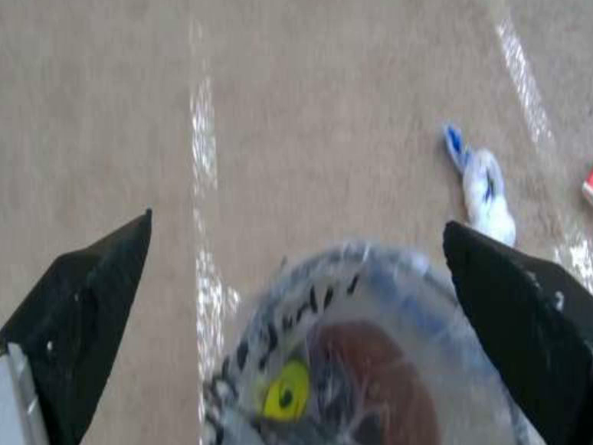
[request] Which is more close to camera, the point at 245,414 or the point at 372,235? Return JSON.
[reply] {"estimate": "point at 245,414"}
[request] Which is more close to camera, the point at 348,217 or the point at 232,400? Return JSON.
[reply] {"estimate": "point at 232,400"}
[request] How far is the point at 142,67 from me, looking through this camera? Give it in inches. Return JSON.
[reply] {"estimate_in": 27.0}
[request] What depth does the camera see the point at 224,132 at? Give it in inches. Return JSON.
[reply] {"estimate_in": 25.6}
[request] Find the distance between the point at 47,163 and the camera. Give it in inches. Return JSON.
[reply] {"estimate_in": 23.8}
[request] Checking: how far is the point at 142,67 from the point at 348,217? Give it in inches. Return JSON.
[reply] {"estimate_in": 17.2}
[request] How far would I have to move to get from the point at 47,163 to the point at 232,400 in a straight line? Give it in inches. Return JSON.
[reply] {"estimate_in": 20.6}
